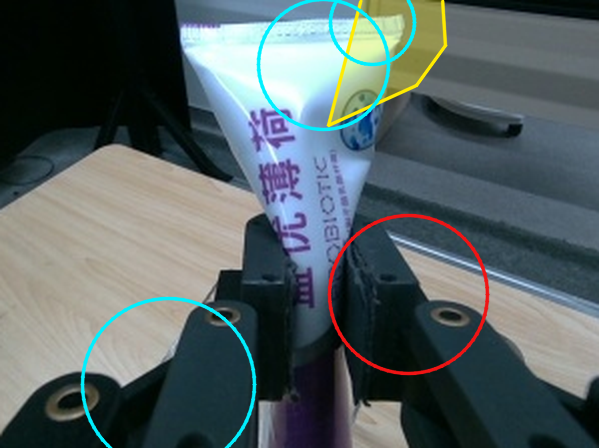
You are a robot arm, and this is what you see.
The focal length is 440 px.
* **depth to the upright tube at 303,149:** 3in
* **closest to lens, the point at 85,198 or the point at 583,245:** The point at 85,198
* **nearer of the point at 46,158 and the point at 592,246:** The point at 592,246
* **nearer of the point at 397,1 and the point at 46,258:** The point at 46,258
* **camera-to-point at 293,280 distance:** 3in
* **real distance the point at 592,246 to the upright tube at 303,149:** 60in
